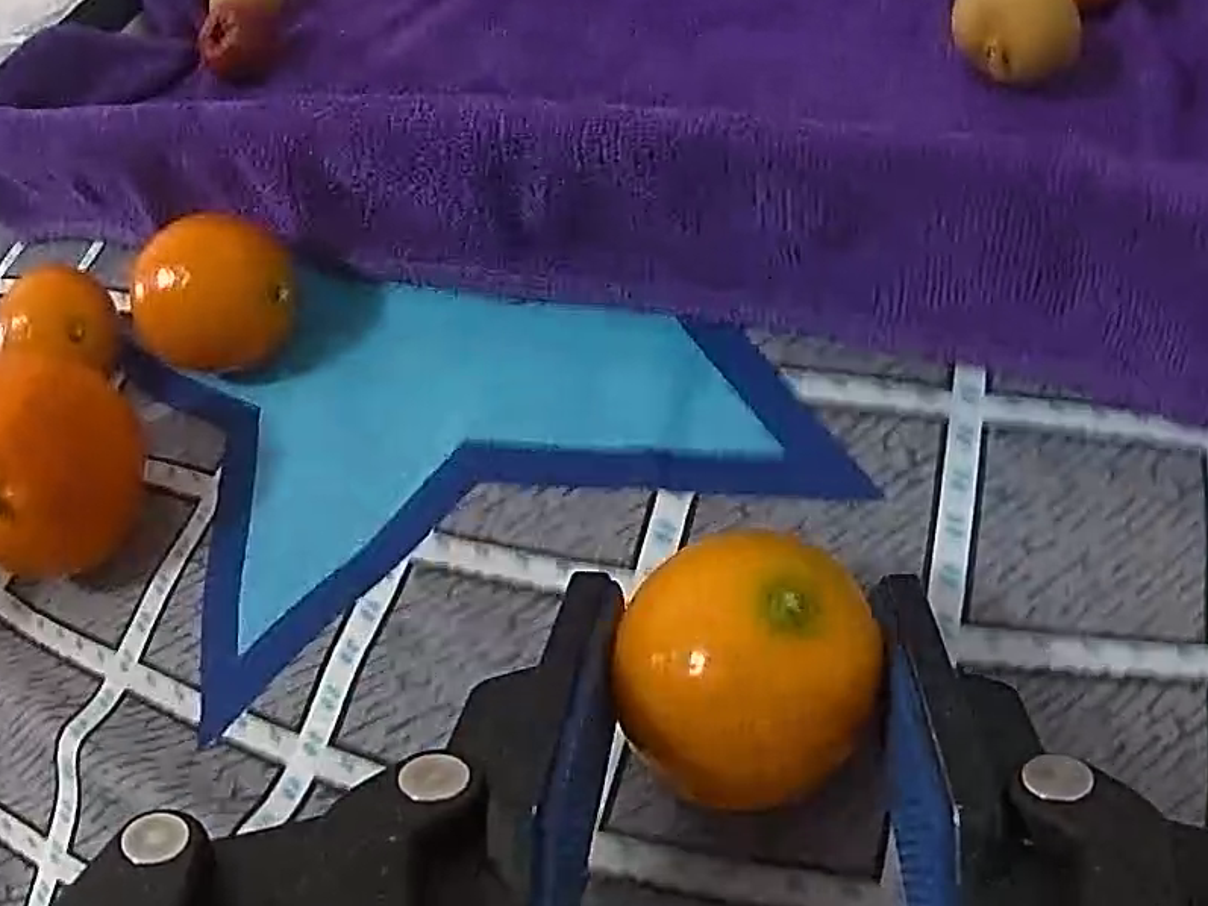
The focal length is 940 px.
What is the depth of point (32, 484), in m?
0.12
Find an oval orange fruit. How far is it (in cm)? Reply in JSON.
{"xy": [746, 656], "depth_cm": 9.6}
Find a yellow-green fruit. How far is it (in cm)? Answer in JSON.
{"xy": [1016, 20], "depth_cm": 17.4}
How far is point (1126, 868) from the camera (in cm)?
6.4
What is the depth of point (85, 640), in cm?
13.0
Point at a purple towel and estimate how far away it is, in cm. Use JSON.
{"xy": [637, 47], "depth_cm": 20.9}
